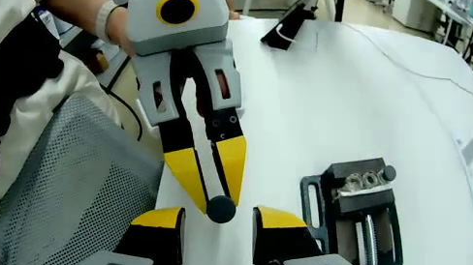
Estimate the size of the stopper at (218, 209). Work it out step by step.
True size: about 1.9 cm
Edges: (206, 209), (236, 209)
Apparent size = 236 - 206 = 30 px
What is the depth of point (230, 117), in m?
0.14
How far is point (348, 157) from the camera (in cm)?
24.5
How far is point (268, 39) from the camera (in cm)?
45.9
